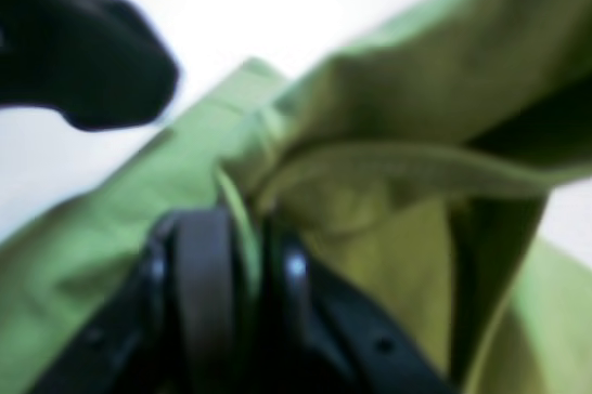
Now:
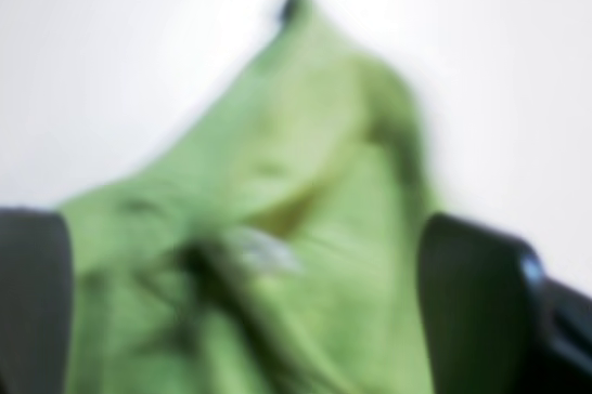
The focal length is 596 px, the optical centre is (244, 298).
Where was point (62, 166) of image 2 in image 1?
[25, 193]
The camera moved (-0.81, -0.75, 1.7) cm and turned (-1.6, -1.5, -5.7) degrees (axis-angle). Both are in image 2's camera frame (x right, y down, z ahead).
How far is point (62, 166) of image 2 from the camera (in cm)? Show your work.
Match in image 1: (25, 193)
Lens distortion: small
With the camera's turn undone = (25, 193) rotated by (1.6, 1.5, 5.7) degrees = (54, 156)
Disparity in y = 156 - 166 = -10 px
Pixels from centre = 156 - 298 = -142 px
Depth = (focal length * move down - pixels from centre * move ahead) / disparity = (596 * (-0.75) - (-142) * 1.7) / (-10) = (-447 - (-241.4)) / (-10) = -205.6 / (-10) = 20.6 cm
